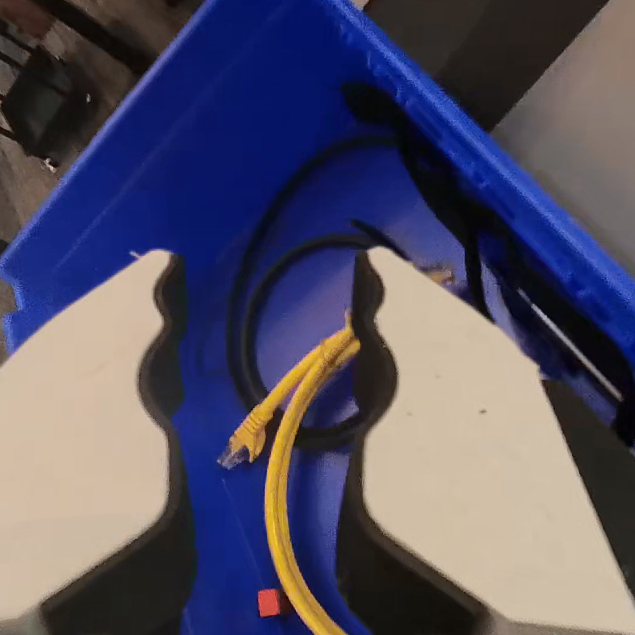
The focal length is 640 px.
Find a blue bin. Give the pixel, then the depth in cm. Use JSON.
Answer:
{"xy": [206, 141], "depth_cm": 31.3}

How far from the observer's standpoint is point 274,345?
1.083 ft

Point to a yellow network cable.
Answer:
[281,481]

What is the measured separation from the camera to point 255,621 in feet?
0.923

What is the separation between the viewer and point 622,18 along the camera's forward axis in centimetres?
27.1

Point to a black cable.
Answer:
[253, 307]

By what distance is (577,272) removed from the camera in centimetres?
17.2

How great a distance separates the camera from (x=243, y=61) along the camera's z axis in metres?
0.289

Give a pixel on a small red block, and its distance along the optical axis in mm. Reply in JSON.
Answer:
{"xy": [269, 603], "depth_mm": 281}

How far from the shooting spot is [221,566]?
28.8 centimetres
